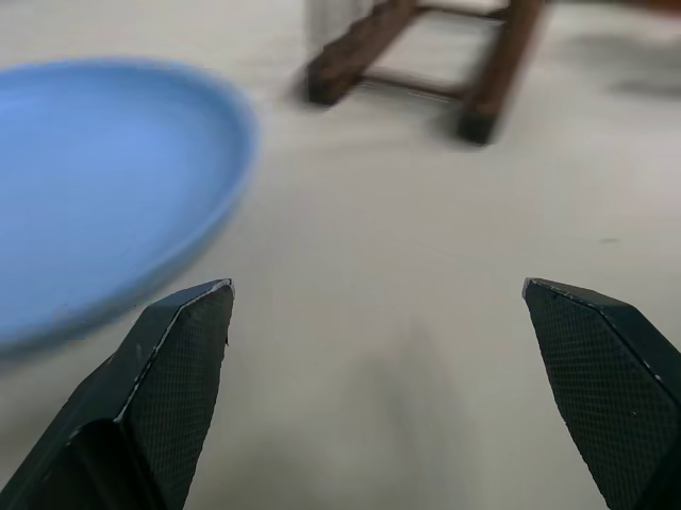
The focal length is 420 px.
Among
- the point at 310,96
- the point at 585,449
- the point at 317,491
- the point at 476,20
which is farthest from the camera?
the point at 476,20

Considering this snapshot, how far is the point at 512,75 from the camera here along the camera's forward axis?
0.24m

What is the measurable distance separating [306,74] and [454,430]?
0.22m

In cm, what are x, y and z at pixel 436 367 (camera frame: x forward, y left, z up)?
(13.3, -3.0, -3.5)

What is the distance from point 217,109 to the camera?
222 mm

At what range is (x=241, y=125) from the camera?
20.7 centimetres

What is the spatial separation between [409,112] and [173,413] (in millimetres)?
227

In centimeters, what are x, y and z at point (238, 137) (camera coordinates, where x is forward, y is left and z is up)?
(20.2, 4.9, 5.8)

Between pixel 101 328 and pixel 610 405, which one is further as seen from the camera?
pixel 101 328

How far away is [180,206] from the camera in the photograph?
17.7 cm

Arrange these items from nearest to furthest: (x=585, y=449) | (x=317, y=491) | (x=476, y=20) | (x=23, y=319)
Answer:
(x=585, y=449) → (x=317, y=491) → (x=23, y=319) → (x=476, y=20)

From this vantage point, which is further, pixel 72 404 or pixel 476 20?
pixel 476 20

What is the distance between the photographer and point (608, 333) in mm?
71

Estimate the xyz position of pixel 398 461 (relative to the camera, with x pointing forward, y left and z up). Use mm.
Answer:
(111, -15, -54)

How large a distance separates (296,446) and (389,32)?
29.5cm

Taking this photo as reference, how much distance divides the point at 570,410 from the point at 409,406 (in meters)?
0.05

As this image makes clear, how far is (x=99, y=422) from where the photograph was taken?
5.6cm

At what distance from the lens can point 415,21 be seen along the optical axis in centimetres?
35.1

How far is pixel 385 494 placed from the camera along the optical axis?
0.10 meters

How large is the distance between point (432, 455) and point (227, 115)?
18.5 cm

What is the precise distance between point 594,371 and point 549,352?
1.8 centimetres

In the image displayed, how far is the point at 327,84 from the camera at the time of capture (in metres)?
0.25

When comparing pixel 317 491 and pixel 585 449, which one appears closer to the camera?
pixel 585 449
